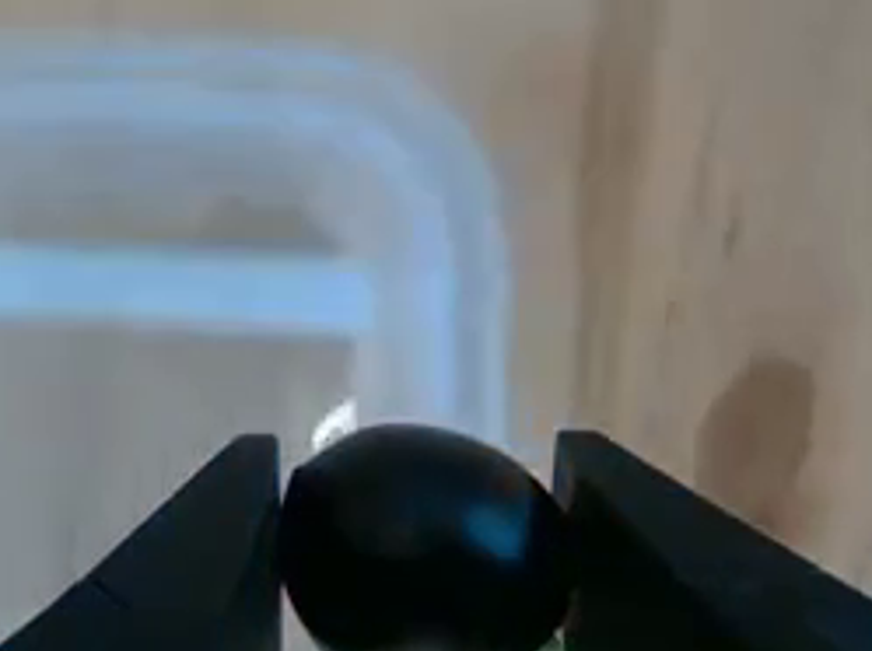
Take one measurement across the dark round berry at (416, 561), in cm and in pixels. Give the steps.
Physical span ≈ 2.3 cm
Edge pixels: (322, 648), (521, 466)
Span in the image = sqrt((521 - 322)^2 + (648 - 466)^2) = 270 px
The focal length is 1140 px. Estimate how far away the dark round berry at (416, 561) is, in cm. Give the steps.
Distance = focal length * physical span / span in the image = 1140 * 2.3 / 270 = 9.7 cm
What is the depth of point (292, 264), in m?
0.17
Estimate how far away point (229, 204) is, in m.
0.17
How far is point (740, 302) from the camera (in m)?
0.17
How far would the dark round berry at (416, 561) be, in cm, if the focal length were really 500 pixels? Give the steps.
Distance = focal length * physical span / span in the image = 500 * 2.3 / 270 = 4.3 cm
